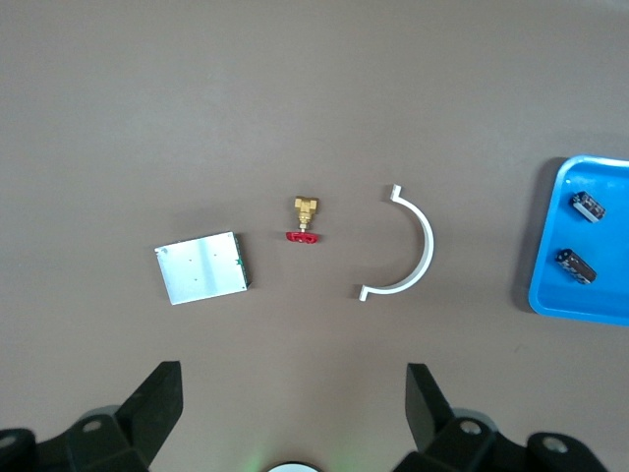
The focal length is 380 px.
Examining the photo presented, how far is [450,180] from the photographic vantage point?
0.620 metres

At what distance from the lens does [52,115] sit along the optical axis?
60.9 centimetres

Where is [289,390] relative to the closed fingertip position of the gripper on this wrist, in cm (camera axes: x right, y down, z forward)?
(-4.1, 21.2, 52.7)

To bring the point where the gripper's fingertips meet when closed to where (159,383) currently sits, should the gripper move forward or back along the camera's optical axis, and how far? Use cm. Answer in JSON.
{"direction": "back", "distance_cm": 3.4}

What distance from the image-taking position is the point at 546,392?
68.5 cm

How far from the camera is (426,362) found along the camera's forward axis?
2.223 feet

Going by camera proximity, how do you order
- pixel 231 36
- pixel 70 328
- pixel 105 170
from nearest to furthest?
pixel 231 36
pixel 105 170
pixel 70 328

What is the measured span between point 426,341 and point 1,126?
79.4 centimetres

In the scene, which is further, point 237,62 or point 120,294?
point 120,294

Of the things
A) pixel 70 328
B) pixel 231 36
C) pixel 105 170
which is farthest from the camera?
pixel 70 328

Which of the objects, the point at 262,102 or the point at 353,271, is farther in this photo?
the point at 353,271

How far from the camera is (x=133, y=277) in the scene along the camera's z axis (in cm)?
65.7

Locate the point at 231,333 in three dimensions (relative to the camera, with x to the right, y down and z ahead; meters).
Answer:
(-0.152, 0.165, 0.673)

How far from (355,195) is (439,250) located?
0.171m

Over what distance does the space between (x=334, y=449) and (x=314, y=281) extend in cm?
33.0

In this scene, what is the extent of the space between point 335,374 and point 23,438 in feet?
2.050

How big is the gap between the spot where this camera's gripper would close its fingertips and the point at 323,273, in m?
0.487

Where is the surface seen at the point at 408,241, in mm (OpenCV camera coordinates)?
(152, 2, 639)

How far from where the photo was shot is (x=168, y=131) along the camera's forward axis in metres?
0.612

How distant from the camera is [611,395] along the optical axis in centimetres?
68.5

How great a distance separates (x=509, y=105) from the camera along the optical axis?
0.598 meters

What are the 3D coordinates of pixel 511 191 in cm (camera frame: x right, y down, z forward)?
(31.8, -8.0, 62.2)

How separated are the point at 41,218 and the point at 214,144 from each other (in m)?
0.324

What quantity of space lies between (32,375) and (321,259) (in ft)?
1.873

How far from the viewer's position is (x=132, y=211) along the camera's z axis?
0.636 meters

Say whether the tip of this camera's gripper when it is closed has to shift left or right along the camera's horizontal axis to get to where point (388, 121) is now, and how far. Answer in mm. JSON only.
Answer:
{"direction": "right", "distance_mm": 123}
